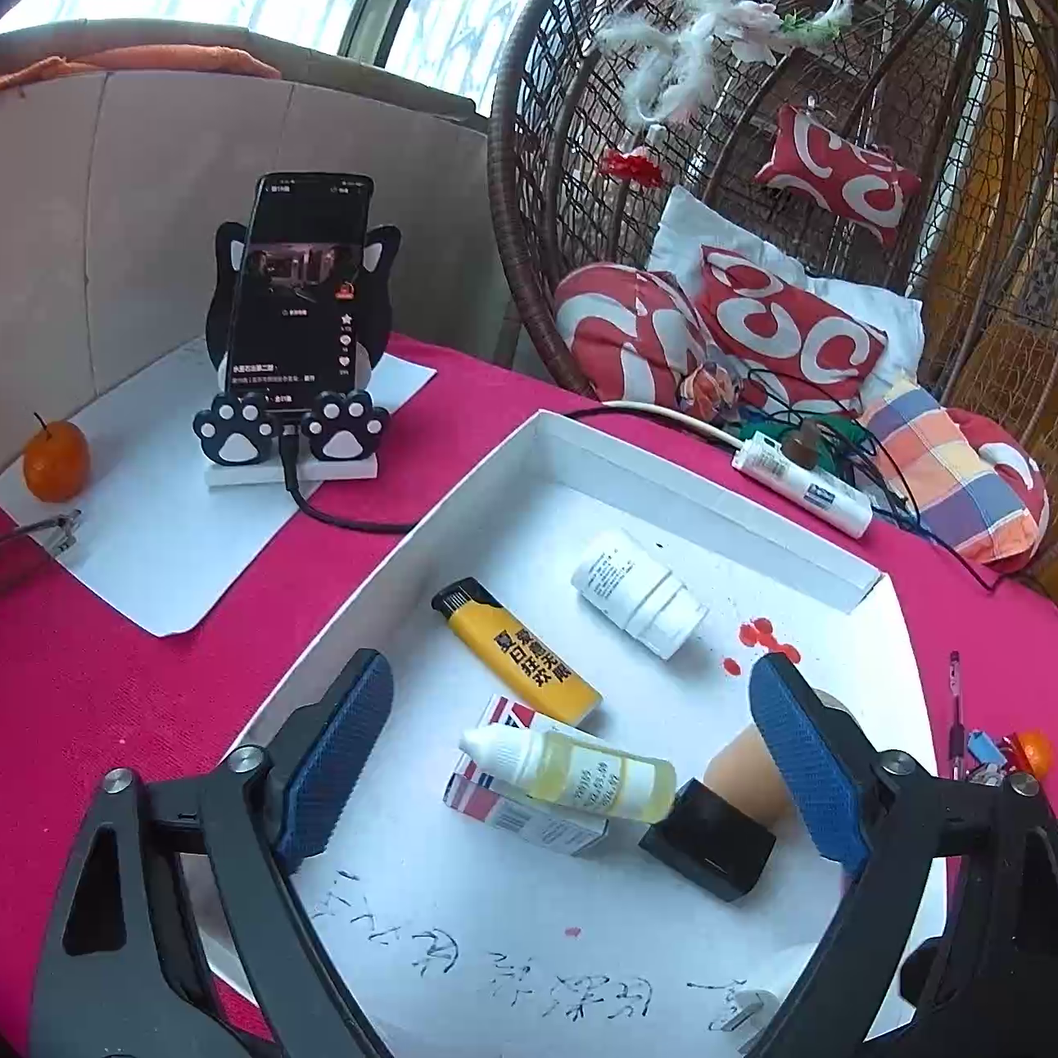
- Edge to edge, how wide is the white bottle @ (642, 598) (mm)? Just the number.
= 33
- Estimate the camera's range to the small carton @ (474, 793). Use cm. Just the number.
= 13.3
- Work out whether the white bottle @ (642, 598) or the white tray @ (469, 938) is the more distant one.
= white bottle
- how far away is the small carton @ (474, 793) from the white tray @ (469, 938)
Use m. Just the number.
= 0.051
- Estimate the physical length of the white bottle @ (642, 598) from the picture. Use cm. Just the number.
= 5.8
